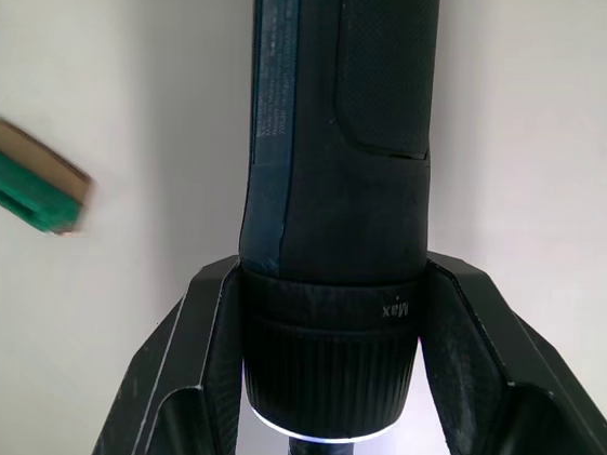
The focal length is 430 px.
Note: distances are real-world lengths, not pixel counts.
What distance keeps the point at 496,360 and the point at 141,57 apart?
0.129 meters

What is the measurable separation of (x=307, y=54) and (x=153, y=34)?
7.7 centimetres

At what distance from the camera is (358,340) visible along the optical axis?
0.256 ft

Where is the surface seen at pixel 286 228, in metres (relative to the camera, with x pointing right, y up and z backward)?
(-0.003, 0.000, -0.077)

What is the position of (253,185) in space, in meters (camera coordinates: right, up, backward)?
(-0.010, 0.008, -0.083)

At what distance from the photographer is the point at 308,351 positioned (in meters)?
0.079

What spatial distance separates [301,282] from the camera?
7.7 cm

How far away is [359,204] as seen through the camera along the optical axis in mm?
75

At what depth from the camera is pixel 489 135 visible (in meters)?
0.116

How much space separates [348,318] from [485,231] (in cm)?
6.6

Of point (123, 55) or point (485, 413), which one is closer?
point (485, 413)

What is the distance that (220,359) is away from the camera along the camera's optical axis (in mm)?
65

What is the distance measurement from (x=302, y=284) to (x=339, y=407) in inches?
1.05

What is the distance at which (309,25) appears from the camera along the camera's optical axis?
0.073 meters

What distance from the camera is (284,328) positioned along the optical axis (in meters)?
0.079

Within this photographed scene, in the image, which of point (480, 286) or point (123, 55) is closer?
point (480, 286)

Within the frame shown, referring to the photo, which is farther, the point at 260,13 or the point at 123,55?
the point at 123,55

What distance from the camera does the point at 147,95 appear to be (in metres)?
0.134

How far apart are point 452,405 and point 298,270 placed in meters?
0.037

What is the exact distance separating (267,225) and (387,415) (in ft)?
0.157

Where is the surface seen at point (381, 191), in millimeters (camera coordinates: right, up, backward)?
(14, 6, -76)
